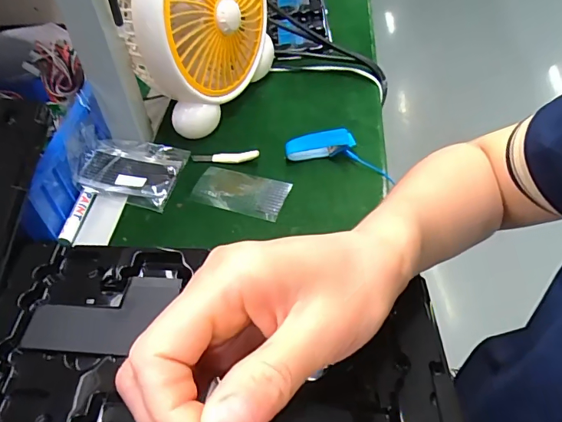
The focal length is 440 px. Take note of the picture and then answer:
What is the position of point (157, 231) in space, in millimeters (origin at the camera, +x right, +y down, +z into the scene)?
(-135, 22, 480)

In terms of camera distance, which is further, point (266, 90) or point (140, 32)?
point (266, 90)

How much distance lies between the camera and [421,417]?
0.246 metres

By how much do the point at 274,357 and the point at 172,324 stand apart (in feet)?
0.121

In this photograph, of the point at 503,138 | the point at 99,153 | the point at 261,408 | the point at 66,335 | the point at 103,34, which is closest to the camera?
the point at 261,408

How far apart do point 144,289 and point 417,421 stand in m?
0.189

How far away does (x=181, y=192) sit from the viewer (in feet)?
1.687

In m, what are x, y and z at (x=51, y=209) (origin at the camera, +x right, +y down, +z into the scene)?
(-0.248, -0.001, 0.469)

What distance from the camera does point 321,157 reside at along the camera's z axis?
543 millimetres

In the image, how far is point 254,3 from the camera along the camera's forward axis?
577 mm

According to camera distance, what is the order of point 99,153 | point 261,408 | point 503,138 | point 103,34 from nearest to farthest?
point 261,408
point 503,138
point 103,34
point 99,153

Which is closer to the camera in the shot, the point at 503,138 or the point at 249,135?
the point at 503,138

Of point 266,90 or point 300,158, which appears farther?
point 266,90

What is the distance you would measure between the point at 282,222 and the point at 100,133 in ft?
0.818

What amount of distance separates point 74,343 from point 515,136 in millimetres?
340

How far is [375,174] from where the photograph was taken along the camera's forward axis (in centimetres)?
52.5

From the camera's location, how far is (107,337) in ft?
0.929

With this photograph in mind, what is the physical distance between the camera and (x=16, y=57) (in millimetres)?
502

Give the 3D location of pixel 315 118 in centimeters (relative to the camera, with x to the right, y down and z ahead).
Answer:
(4.5, -12.3, 59.6)

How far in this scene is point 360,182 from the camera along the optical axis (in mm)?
521

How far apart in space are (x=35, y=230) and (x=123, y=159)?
13.4cm

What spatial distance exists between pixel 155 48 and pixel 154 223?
19.8cm

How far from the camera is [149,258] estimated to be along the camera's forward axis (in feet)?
1.051
